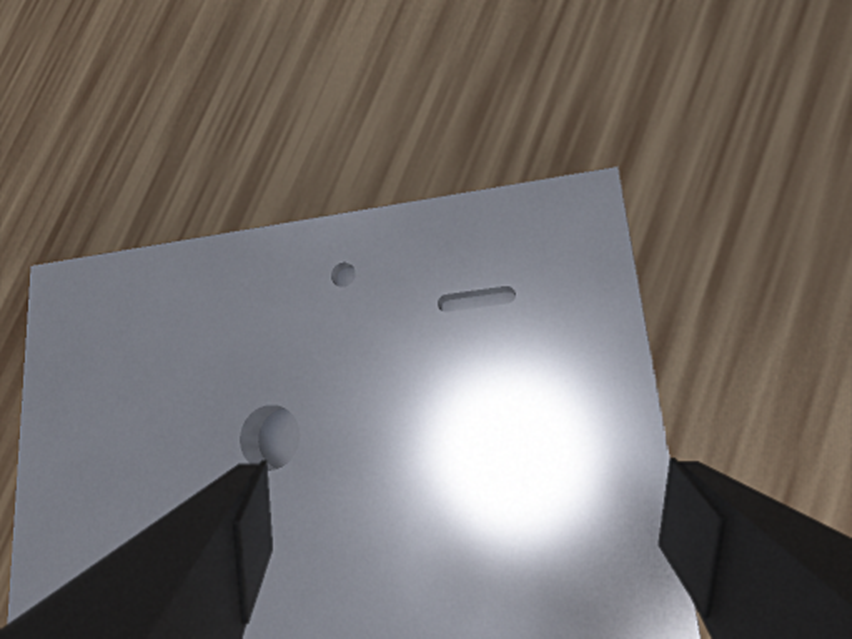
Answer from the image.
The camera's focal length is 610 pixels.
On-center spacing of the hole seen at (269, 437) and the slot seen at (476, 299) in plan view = 73 millimetres
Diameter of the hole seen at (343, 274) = 8 millimetres
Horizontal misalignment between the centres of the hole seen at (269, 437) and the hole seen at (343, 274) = 53 millimetres
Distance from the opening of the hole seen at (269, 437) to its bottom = 12 millimetres
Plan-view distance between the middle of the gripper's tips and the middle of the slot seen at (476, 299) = 52 millimetres
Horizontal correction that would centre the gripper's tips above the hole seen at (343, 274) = 77 millimetres
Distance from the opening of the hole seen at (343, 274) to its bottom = 5 millimetres
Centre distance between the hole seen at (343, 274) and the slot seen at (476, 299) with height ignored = 42 millimetres
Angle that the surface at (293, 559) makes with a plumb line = 90°
